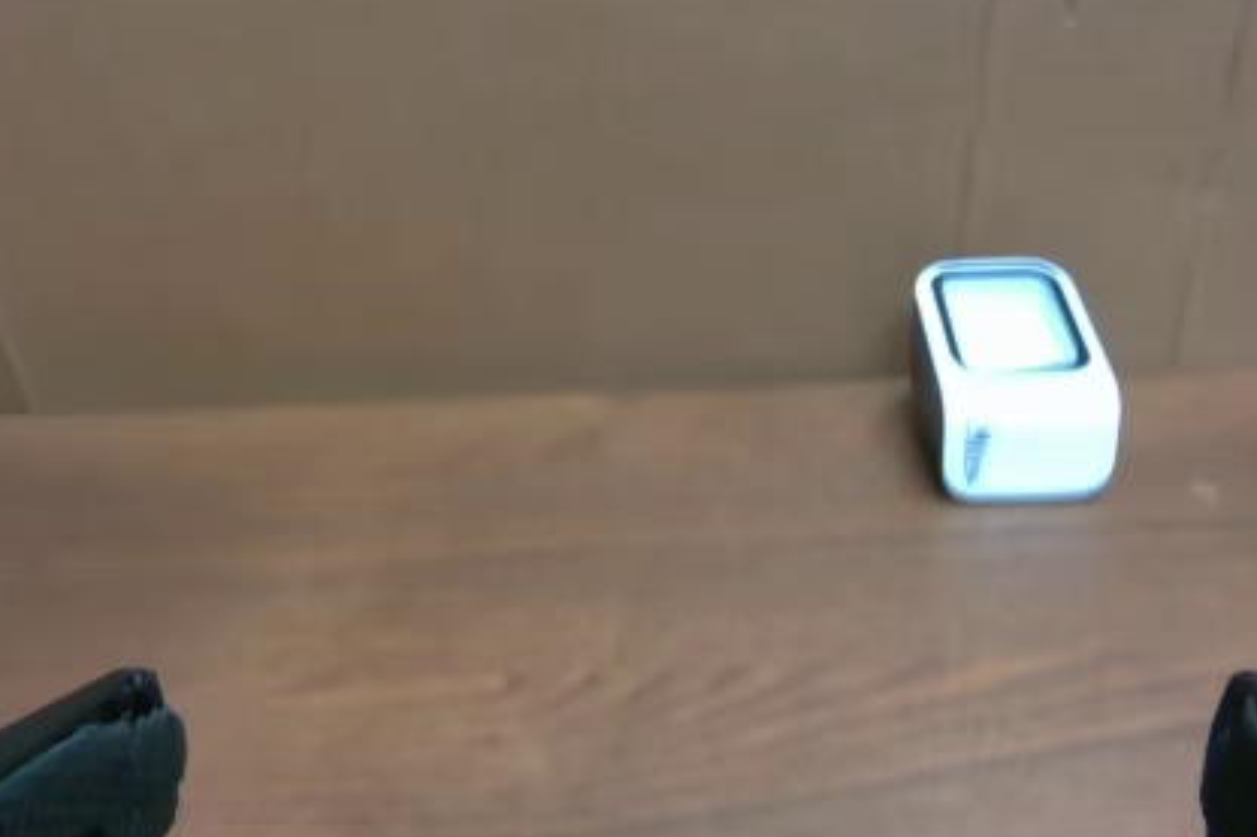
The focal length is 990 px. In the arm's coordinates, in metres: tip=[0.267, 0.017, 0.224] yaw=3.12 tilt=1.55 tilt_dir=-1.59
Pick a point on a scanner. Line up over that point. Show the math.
Scanner: pixel (1013, 379)
Going straight down, the gripper lands: below the picture
Error right in the picture ≈ 0.177 m
Error up in the picture ≈ 0.377 m
Picture right, in the arm's axes = (cos(yaw), sin(yaw)) = (cos(3.12), sin(3.12)) = (-1.000, 0.022)
Picture up, in the arm's axes = (-sin(yaw), cos(yaw)) = (-0.022, -1.000)
Move = error right × picture right + error up × picture up = 0.177 × (-1.000, 0.022) + 0.377 × (-0.022, -1.000) = (-0.185, -0.373) m
Goal = tip + move = (0.267, 0.017) + (-0.185, -0.373) = (0.082, -0.356) m
Distance to move = √((-0.185)² + (-0.373)²) = 0.416 m
Lined up before moving (within 0.02 m)? 0.416 ≥ 0.02, so no
